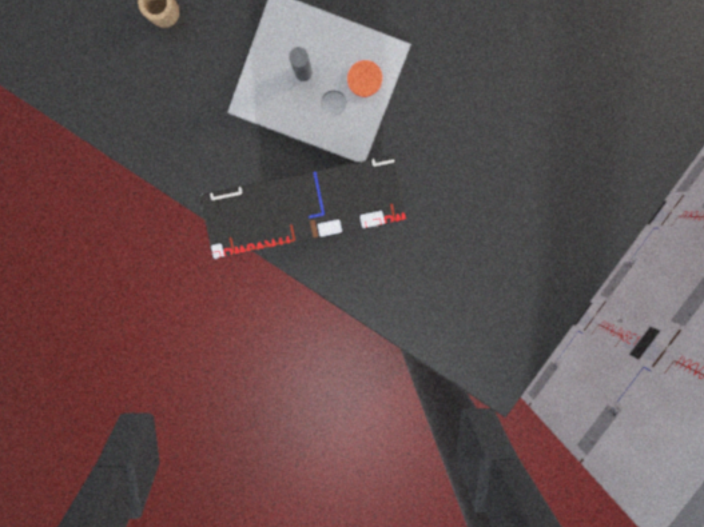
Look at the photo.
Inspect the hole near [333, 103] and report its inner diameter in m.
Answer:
0.026
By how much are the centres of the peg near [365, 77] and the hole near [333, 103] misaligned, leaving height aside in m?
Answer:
0.039
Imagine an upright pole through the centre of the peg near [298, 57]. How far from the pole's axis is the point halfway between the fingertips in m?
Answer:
0.185
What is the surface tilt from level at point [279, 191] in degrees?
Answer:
0
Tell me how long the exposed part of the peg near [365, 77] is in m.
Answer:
0.007
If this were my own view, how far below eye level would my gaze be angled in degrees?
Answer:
84
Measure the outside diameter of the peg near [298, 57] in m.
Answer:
0.018
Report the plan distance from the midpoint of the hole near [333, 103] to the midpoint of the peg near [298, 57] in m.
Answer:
0.043
